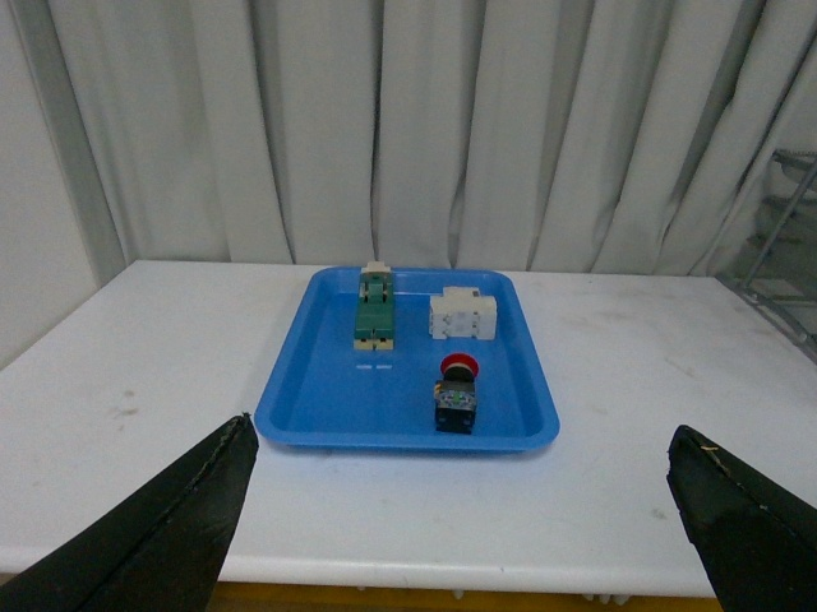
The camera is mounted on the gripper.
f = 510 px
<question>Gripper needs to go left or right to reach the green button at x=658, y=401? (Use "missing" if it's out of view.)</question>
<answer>missing</answer>
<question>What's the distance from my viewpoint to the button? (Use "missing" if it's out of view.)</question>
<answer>~457 mm</answer>
